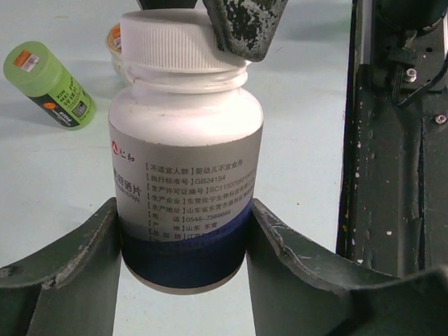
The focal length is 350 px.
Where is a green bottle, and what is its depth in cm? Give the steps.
Pixel: (50, 85)
Edges: (13, 49), (87, 124)
Size in pixels = sqrt((87 - 13)**2 + (124 - 49)**2) = 105 px
Real size ~ 11.2 cm
Distance = focal length * real size / size in pixels = 350 * 11.2 / 105 = 37.3 cm
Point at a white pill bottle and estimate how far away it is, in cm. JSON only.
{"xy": [187, 170], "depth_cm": 10.1}
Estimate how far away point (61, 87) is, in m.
0.355
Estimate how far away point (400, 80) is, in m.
0.354
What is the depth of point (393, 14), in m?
0.364
